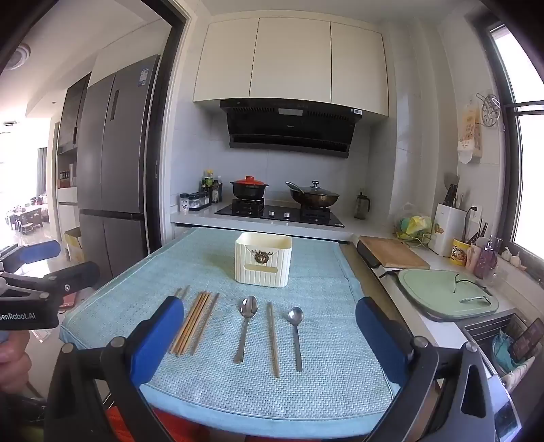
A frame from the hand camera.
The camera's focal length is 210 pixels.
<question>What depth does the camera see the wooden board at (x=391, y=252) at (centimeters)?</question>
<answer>Approximately 72.0 cm.</answer>
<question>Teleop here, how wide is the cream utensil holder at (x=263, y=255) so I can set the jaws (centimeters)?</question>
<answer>Looks like 15.5 cm.</answer>
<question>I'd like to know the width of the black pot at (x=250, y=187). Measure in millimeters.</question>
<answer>I'd put it at 203 mm.</answer>
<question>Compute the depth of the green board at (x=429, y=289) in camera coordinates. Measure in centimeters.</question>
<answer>The green board at (x=429, y=289) sits about 45.3 cm away.</answer>
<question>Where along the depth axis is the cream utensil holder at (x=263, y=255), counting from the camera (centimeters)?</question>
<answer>Roughly 57.3 cm.</answer>
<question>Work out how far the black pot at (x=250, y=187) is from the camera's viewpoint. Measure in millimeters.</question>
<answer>Around 1260 mm.</answer>
